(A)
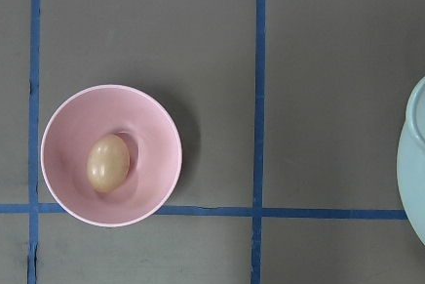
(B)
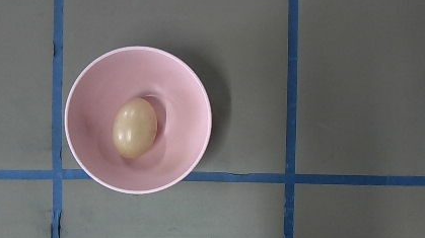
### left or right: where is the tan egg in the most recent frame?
left

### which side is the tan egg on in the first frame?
left

